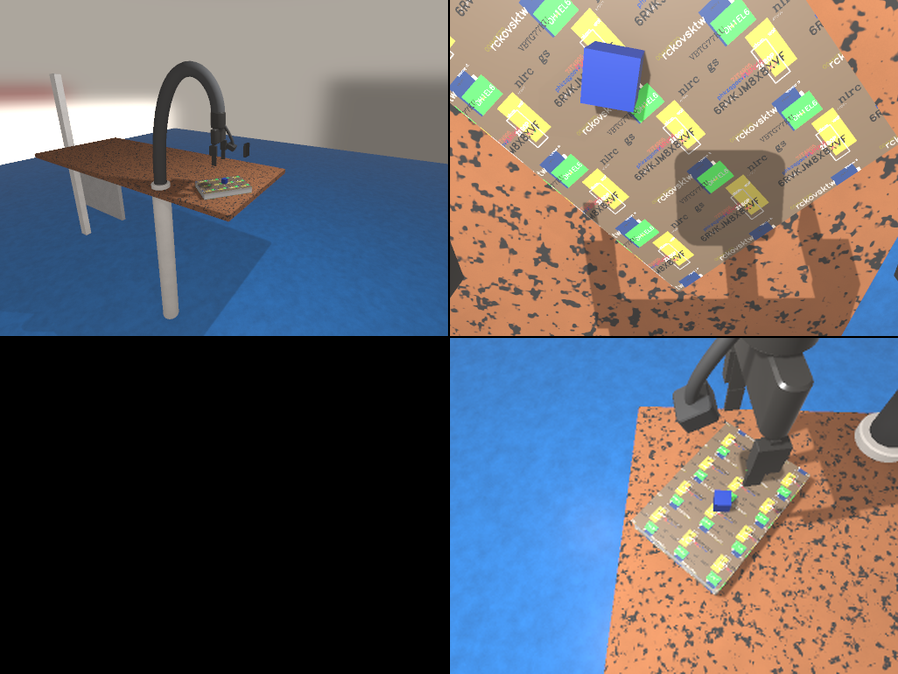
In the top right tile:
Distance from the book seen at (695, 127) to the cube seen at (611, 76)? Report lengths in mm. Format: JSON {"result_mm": 54}
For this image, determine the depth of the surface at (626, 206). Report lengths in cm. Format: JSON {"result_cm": 20.7}
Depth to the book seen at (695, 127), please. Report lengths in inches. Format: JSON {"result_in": 7.3}
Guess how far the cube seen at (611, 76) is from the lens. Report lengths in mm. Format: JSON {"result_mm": 151}
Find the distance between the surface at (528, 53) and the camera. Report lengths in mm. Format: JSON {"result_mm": 169}
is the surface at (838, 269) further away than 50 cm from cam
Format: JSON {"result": false}
